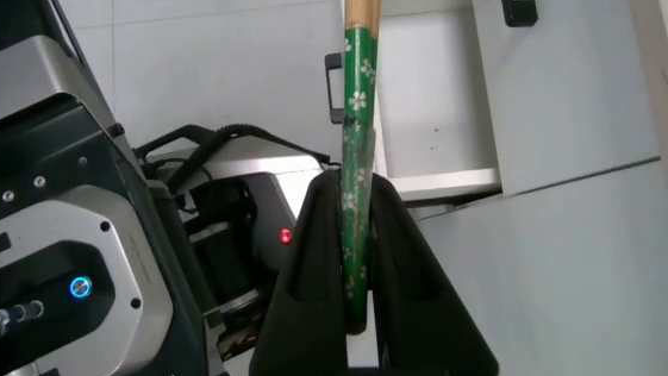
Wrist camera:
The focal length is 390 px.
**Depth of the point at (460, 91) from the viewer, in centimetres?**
The depth is 61.1 cm.

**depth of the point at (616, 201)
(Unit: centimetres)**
Roughly 25.3 cm.

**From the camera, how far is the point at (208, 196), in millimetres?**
Somewhere near 762 mm.

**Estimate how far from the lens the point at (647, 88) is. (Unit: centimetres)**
The depth is 20.4 cm.

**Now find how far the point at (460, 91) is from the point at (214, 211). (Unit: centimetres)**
They're about 50.4 cm apart.

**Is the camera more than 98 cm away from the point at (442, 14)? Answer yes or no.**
no

